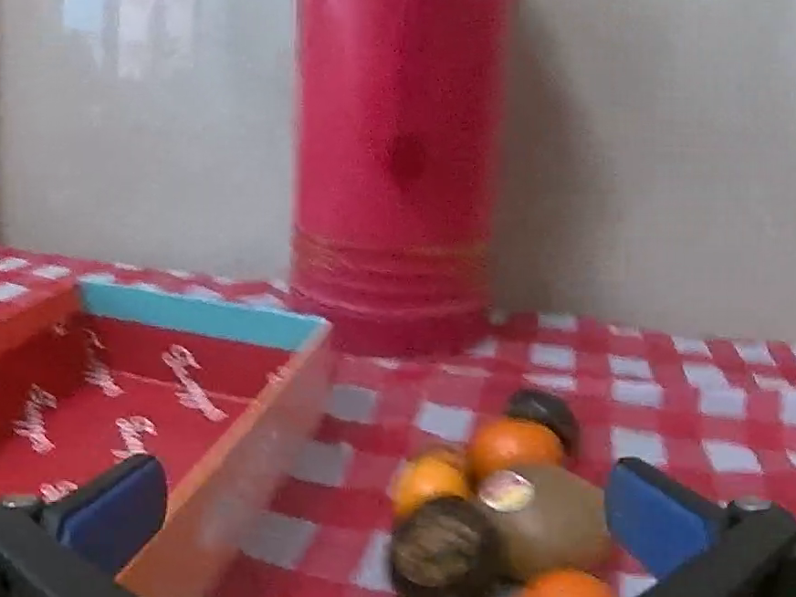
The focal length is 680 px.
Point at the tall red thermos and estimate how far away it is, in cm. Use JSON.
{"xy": [403, 103], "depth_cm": 37.1}
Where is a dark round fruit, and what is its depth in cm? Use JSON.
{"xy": [444, 557], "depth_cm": 22.9}
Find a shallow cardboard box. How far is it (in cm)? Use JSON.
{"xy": [243, 468], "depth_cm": 25.5}
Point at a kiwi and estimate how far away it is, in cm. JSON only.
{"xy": [553, 523], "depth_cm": 24.0}
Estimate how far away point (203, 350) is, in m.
0.38
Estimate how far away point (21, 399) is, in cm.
34.3
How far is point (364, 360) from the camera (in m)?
0.44
